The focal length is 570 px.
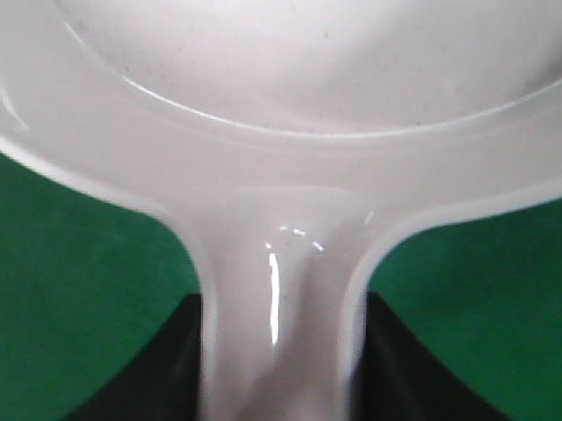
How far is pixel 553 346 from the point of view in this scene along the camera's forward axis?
209 millimetres

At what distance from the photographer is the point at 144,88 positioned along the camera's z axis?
14.5cm

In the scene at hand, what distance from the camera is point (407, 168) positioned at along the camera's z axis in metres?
0.12

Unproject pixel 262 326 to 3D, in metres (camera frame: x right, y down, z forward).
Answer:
(-0.003, 0.020, 0.099)

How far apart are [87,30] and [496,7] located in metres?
0.10

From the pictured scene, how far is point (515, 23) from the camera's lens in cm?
11.7

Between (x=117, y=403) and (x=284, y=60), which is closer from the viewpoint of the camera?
(x=117, y=403)

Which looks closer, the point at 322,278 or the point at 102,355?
the point at 322,278

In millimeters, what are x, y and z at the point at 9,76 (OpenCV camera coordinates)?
(-57, -28, 120)

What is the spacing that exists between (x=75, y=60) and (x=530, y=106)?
0.11m

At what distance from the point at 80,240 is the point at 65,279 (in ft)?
0.08

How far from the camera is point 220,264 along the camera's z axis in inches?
4.15

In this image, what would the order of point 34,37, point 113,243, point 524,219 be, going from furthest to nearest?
point 113,243 > point 524,219 > point 34,37

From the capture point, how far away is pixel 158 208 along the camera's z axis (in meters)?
0.11

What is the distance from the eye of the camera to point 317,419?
0.242ft

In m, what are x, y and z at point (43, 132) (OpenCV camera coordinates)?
(-0.048, -0.016, 0.115)

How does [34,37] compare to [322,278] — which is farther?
[34,37]

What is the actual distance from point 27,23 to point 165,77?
3.5 centimetres

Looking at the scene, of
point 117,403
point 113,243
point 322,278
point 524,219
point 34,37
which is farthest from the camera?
point 113,243

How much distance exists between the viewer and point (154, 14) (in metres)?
0.14

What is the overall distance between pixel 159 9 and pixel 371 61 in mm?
54

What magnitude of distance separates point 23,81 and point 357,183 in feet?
0.24

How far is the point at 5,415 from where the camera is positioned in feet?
1.02
